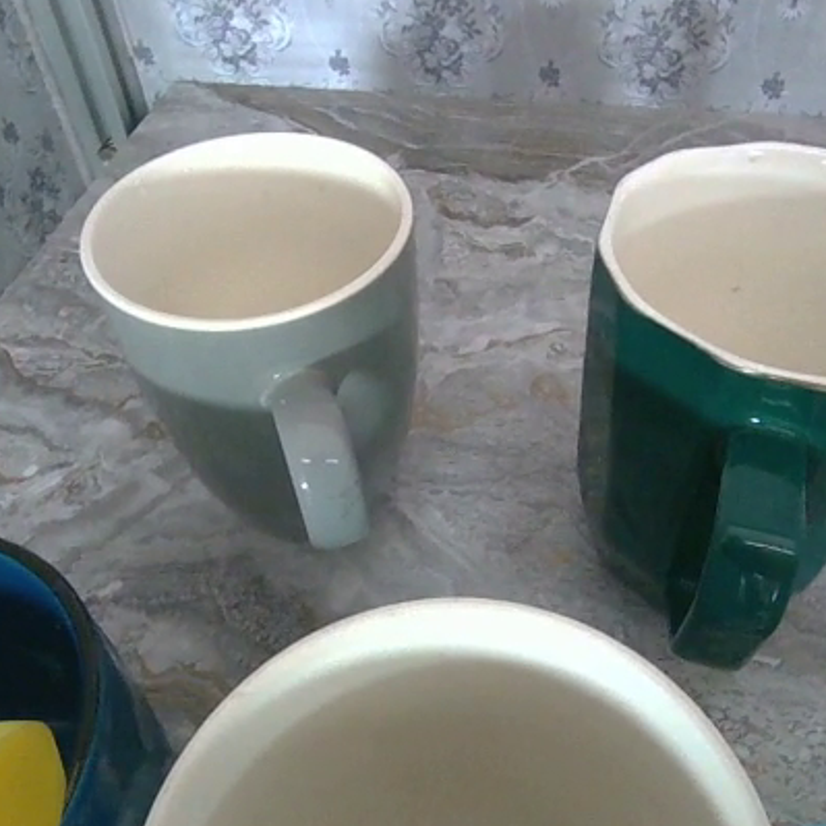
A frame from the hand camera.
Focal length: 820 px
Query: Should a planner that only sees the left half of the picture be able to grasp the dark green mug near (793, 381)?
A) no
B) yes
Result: A
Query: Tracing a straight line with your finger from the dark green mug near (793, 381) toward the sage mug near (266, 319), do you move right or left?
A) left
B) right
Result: A
